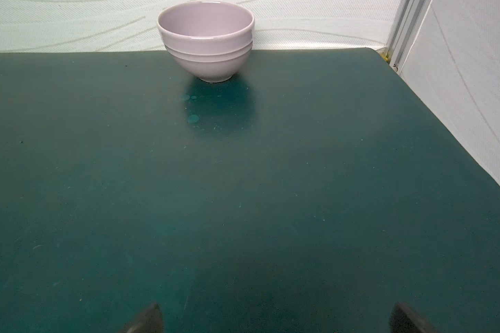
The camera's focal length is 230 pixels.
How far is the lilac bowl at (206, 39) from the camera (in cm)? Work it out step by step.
Physical size: about 11.6 cm
Edge pixels: (161, 37), (252, 45)
Size in pixels = sqrt((252 - 161)^2 + (45 - 37)^2) = 91 px
Distance from the camera = focal length * physical size / size in pixels = 230 * 11.6 / 91 = 29.3 cm
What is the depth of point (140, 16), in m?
0.38
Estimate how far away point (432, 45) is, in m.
0.38
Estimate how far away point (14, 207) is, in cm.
20.1
